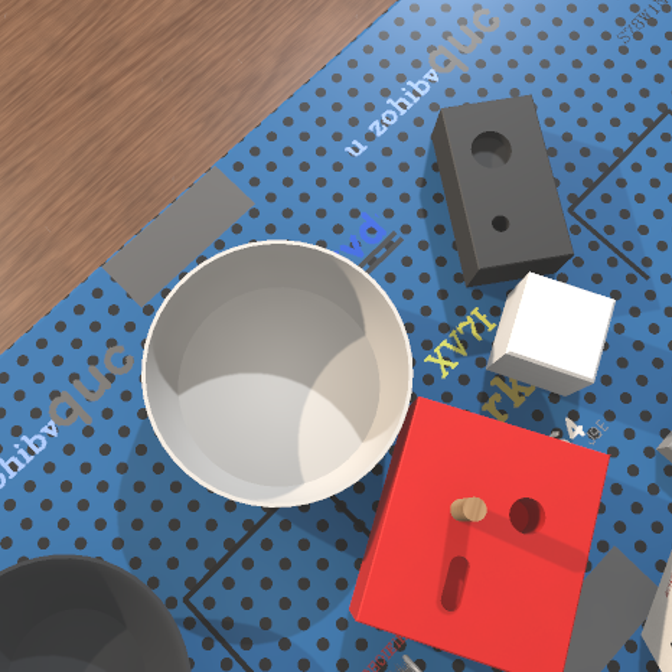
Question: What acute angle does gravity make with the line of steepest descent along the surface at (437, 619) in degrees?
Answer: 90°

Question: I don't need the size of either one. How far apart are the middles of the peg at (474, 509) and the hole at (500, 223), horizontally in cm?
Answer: 10.5 cm

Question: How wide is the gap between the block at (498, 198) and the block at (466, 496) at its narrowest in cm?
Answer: 5.3 cm

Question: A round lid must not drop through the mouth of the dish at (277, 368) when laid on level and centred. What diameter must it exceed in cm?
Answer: 8.9 cm

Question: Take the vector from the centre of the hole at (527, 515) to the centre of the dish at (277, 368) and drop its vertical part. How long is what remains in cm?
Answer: 9.4 cm

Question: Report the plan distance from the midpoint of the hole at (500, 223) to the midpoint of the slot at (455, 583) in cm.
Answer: 12.7 cm

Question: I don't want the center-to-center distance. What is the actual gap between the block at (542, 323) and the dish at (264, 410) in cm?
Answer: 3.3 cm

